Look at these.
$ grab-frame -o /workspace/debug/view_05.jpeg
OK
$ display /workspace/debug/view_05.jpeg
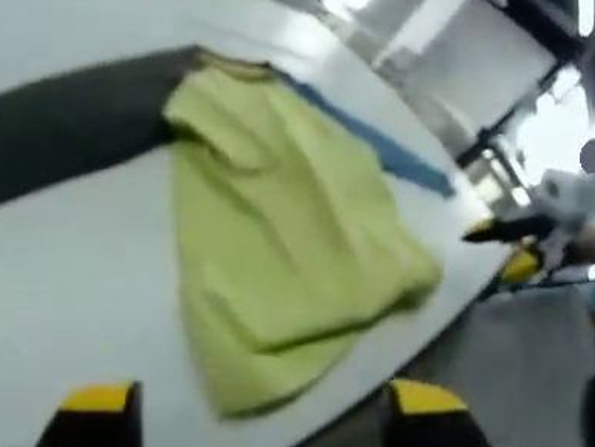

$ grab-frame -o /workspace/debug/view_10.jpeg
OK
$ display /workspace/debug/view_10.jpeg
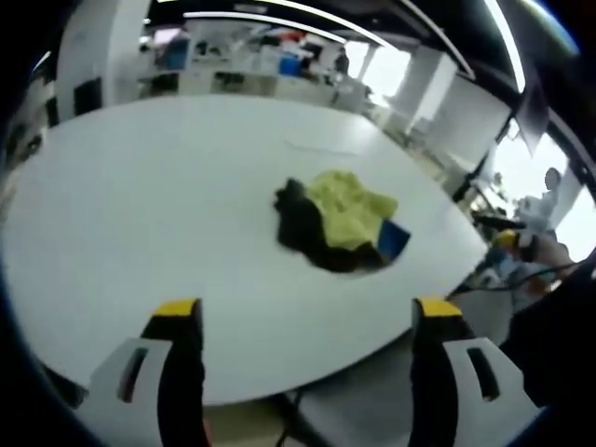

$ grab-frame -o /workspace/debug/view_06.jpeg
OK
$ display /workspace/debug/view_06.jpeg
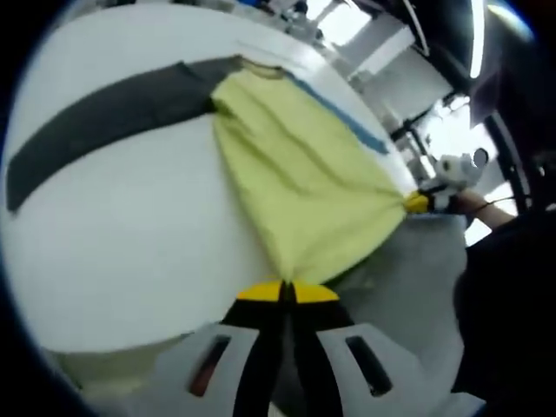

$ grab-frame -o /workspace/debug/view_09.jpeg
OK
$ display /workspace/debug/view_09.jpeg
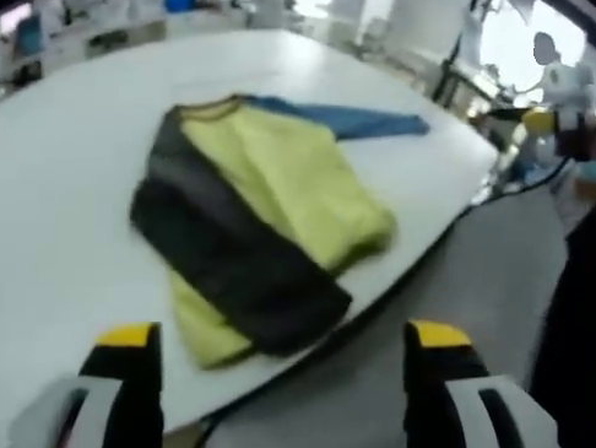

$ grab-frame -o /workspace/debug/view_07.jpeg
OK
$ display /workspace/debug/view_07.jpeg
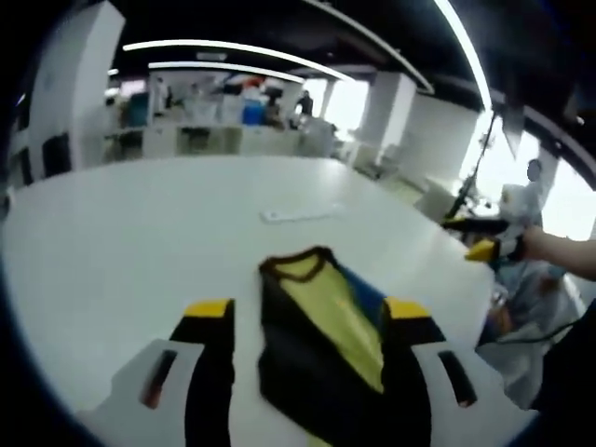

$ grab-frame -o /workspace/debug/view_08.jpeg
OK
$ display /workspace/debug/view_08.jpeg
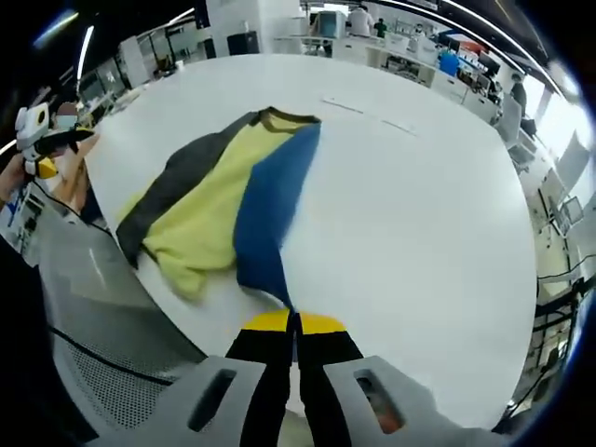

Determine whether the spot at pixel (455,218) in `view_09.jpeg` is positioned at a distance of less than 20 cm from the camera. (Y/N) N.
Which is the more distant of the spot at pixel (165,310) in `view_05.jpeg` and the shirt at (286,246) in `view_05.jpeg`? I think the shirt at (286,246) in `view_05.jpeg`.
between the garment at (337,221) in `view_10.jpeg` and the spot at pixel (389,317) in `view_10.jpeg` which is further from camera The garment at (337,221) in `view_10.jpeg`, by depth.
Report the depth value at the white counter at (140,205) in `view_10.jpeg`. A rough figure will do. The white counter at (140,205) in `view_10.jpeg` sits about 29 cm away.
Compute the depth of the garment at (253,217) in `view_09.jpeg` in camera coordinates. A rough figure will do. Somewhere near 28 cm.
